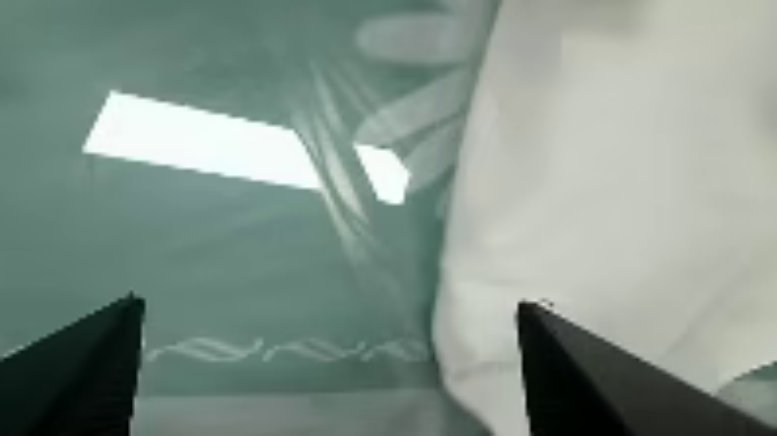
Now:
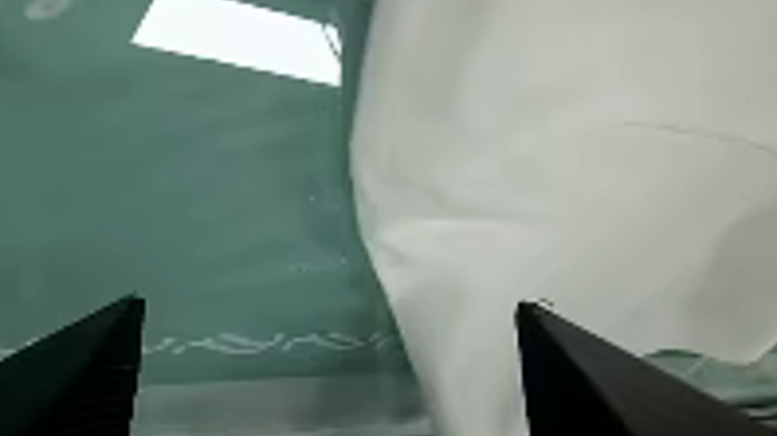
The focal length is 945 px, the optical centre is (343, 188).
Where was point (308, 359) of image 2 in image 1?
[290, 373]
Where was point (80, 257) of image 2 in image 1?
[43, 234]
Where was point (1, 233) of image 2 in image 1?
out of view
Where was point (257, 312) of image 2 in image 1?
[235, 311]
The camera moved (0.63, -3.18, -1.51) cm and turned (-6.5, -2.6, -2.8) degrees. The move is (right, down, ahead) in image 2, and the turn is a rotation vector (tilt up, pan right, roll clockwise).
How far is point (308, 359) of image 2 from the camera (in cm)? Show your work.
Match in image 1: (290, 373)
Lens distortion: small
Without the rotation = (290, 373) rotated by (6.5, 2.6, 2.8) degrees = (327, 262)
Shift in y = 262 - 359 = -97 px
Pixels from centre = 262 - 188 = 74 px
Depth = (focal length * move down - pixels from centre * move ahead) / shift = (945 * (-3.18) - 74 * (-1.51)) / (-97) = (-3005.1 - (-111.74)) / (-97) = -2893.36 / (-97) = 29.8 cm
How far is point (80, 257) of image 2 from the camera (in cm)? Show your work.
Match in image 1: (43, 234)
Lens distortion: small
Without the rotation = (43, 234) rotated by (6.5, 2.6, 2.8) degrees = (90, 113)
Shift in y = 113 - 257 = -144 px
Pixels from centre = 113 - 188 = -75 px
Depth = (focal length * move down - pixels from centre * move ahead) / shift = (945 * (-3.18) - (-75) * (-1.51)) / (-144) = (-3005.1 - 113.25) / (-144) = -3118.35 / (-144) = 21.7 cm
